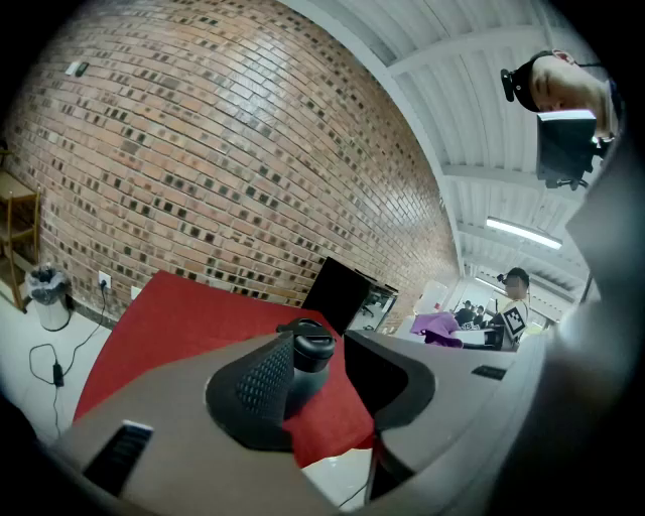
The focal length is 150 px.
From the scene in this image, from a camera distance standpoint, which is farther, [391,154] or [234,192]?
[391,154]

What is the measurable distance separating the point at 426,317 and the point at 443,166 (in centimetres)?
257.4

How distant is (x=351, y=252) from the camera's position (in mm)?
1178

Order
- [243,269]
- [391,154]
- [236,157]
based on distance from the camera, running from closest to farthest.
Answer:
[236,157], [243,269], [391,154]

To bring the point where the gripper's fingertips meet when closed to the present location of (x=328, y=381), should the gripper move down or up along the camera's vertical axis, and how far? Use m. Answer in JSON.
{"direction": "down", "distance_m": 0.346}

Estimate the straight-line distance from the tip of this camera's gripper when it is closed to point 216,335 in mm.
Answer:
418

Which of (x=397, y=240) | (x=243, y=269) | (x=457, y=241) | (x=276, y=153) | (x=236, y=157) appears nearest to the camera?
(x=236, y=157)

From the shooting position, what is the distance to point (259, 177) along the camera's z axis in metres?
0.704

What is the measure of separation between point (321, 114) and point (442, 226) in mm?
2473

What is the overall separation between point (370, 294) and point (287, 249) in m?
0.539

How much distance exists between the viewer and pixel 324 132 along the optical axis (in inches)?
30.23

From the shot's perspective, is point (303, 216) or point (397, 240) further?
point (397, 240)

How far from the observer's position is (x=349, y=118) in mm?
800

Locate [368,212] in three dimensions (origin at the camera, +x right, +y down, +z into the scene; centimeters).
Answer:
(39.7, -31.6, 113.5)

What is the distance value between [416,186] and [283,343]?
1827 mm

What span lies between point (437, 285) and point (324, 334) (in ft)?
5.614

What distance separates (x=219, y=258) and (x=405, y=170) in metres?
1.639

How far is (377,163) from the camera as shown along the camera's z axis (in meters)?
1.027

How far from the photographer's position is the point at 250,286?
86.8 centimetres

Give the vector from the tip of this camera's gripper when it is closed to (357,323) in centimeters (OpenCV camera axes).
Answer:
(21.4, 34.1, 67.8)

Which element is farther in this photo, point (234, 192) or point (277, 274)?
point (277, 274)

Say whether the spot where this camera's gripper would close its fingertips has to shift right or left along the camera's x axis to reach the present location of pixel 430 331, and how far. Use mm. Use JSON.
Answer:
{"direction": "right", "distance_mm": 211}

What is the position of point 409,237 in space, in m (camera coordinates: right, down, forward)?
(1.054, -0.173, 1.580)

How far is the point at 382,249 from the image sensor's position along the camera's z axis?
1.380 m

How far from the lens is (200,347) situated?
0.283 metres

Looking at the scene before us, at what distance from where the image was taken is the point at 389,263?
1.524 metres

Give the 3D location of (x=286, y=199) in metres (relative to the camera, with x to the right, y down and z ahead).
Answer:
(-0.170, -0.297, 0.809)
